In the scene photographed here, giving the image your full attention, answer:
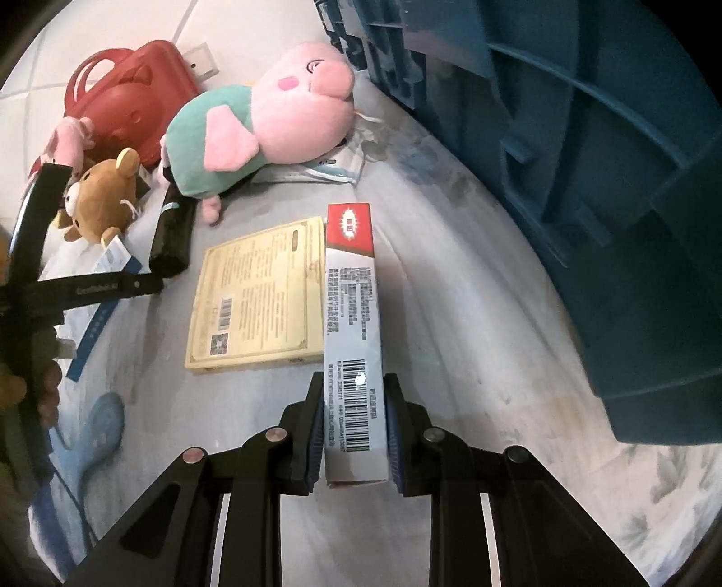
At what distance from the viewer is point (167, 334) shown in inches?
7.38

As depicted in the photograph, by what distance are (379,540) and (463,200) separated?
0.729ft

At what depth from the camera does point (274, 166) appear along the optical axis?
216 mm

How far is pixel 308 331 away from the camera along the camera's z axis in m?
0.154

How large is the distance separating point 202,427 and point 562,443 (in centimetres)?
21.5

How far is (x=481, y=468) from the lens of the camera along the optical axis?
0.222 feet

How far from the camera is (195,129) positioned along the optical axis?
15.8 cm

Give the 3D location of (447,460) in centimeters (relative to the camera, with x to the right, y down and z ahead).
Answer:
(2.6, 4.3, 6.7)

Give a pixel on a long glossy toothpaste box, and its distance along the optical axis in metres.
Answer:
(354, 316), 0.115 metres

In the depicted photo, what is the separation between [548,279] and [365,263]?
0.392ft

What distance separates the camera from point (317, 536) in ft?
0.363

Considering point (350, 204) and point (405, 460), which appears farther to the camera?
point (350, 204)

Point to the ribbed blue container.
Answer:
(587, 181)

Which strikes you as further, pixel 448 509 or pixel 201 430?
pixel 201 430

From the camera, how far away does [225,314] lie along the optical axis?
17.2 centimetres

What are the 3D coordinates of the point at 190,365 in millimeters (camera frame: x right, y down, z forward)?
(-111, 39, 162)

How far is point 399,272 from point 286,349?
81 millimetres

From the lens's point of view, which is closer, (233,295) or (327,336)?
(327,336)

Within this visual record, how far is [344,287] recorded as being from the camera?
0.120 metres
